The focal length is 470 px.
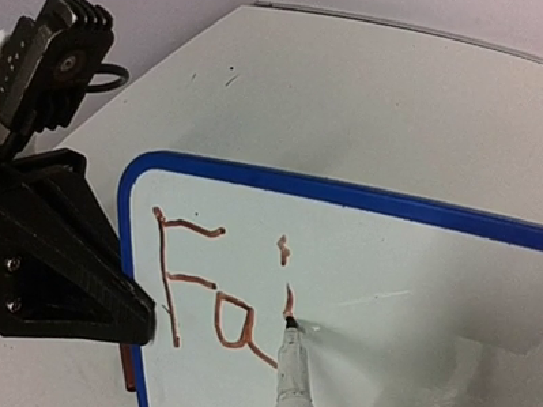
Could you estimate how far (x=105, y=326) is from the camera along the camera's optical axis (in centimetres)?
18.0

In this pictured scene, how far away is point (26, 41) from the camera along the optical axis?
6.02 inches

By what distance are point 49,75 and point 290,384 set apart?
5.55 inches

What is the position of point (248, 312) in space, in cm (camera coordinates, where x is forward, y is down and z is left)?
(15.2, 3.6, 0.8)

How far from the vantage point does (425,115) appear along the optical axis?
445mm

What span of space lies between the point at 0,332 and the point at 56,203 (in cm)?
6.5

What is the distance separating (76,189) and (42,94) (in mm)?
50

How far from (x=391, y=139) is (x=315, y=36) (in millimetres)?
248

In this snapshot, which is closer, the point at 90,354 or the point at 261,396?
the point at 261,396

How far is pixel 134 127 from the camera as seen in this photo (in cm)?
55.2

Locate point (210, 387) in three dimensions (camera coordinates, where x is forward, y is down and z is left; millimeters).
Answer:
(170, 70, 24)

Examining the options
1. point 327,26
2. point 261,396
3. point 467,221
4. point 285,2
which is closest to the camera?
point 467,221

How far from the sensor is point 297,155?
0.44m

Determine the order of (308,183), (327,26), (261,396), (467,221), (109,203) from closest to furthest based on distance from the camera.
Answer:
1. (467,221)
2. (308,183)
3. (261,396)
4. (109,203)
5. (327,26)

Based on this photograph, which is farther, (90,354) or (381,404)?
(90,354)

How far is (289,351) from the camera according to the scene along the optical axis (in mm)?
131

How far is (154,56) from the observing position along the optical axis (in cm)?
67.9

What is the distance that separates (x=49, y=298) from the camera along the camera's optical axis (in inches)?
7.44

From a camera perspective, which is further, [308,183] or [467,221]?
[308,183]

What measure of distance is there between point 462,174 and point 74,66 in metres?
0.32

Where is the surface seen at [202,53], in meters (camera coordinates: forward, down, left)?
(0.644, -0.214, 0.100)

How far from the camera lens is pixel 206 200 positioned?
15.0 centimetres
